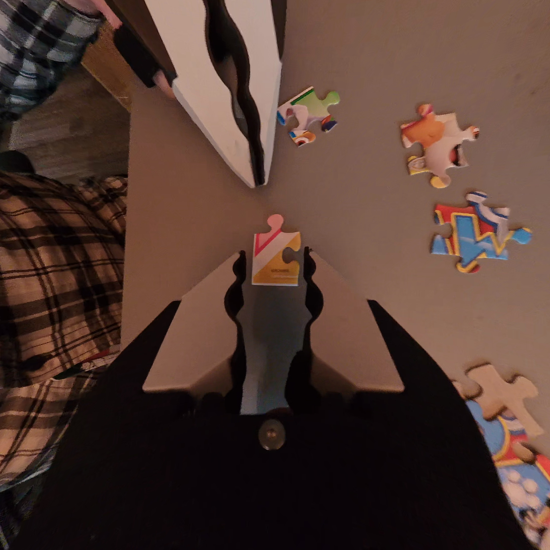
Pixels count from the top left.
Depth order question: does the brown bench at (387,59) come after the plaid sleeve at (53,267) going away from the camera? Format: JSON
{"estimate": false}

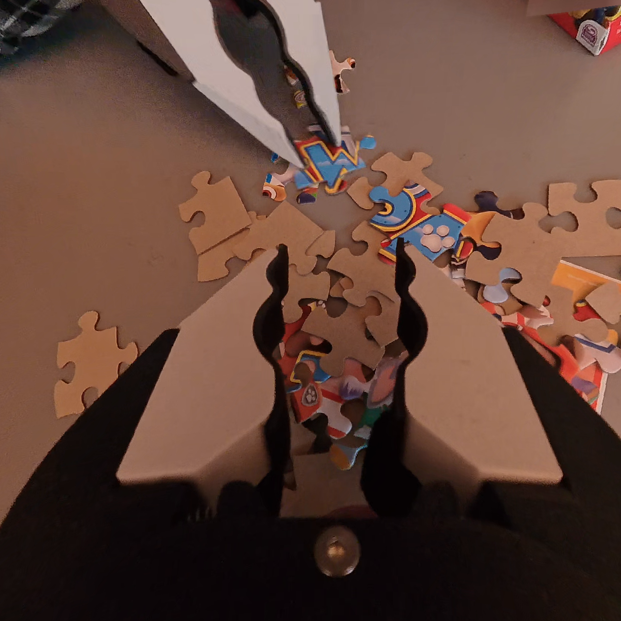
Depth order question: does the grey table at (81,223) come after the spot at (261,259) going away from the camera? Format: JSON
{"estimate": true}

